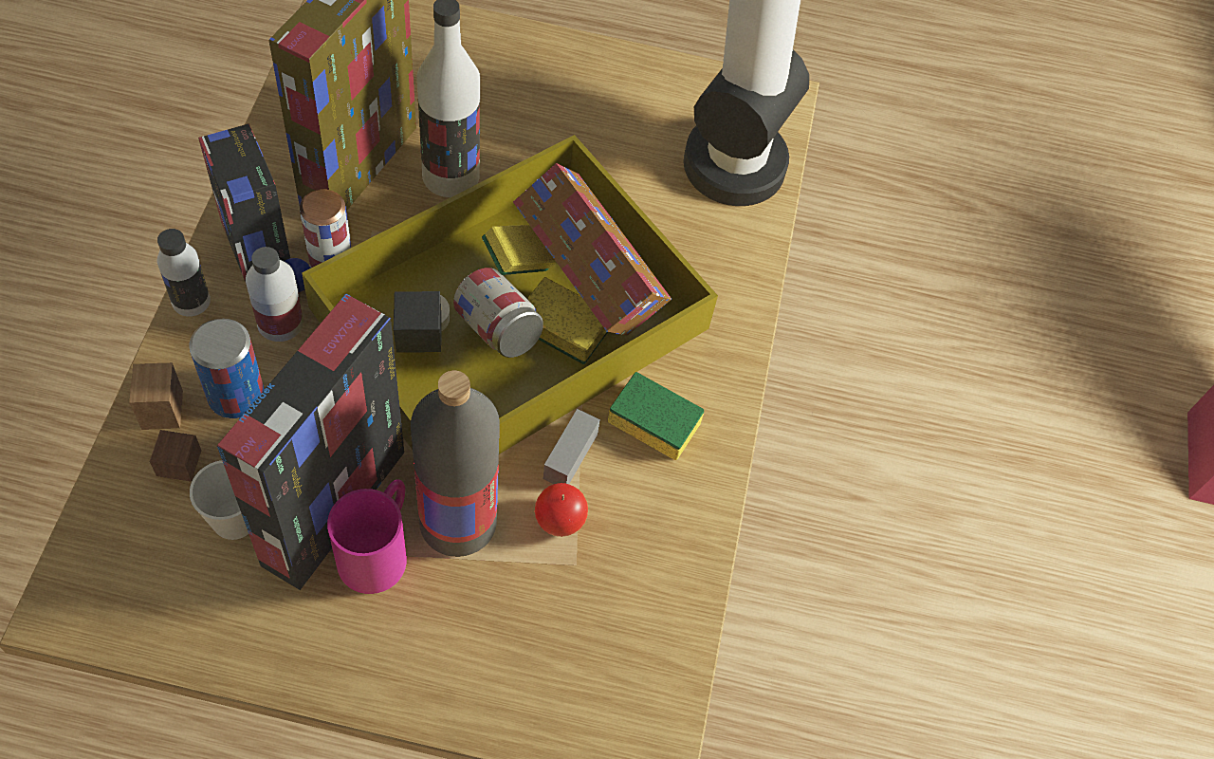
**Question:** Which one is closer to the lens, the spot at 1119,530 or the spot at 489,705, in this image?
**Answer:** the spot at 489,705

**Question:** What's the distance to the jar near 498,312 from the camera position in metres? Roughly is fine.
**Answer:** 1.6 m

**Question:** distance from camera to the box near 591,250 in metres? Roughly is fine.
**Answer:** 1.6 m

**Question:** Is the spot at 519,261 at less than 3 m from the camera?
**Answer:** yes

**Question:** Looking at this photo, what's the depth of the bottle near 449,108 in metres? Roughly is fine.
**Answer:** 1.6 m

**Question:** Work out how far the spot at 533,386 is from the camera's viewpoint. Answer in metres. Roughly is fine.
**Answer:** 1.6 m

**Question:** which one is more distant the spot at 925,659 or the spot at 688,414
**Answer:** the spot at 925,659

